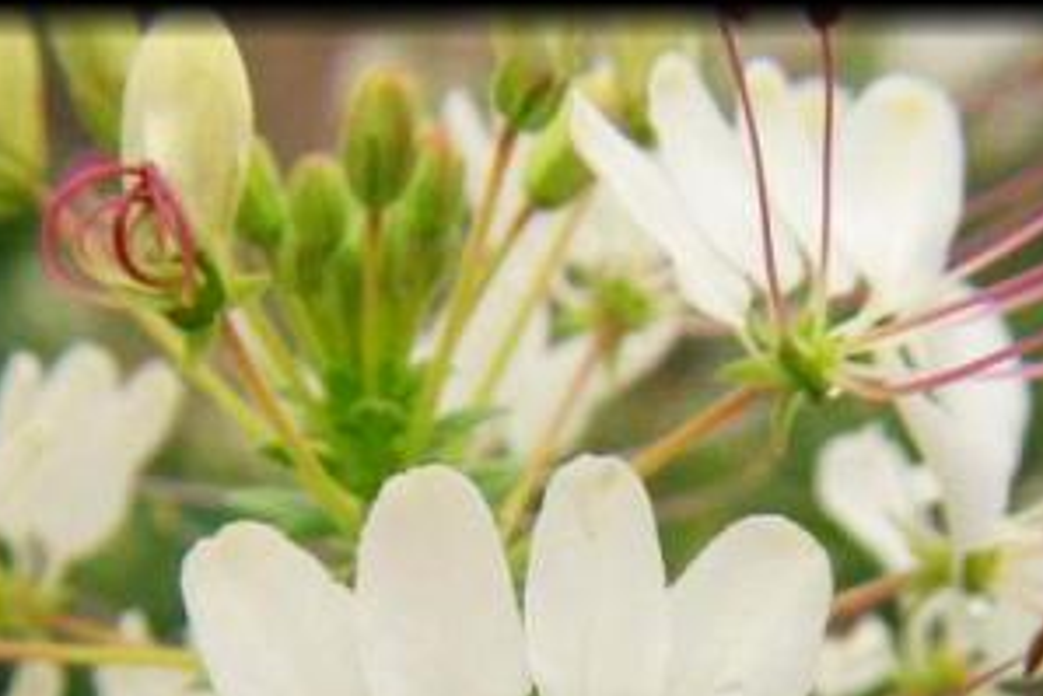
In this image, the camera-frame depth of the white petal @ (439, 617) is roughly 19.1 cm.
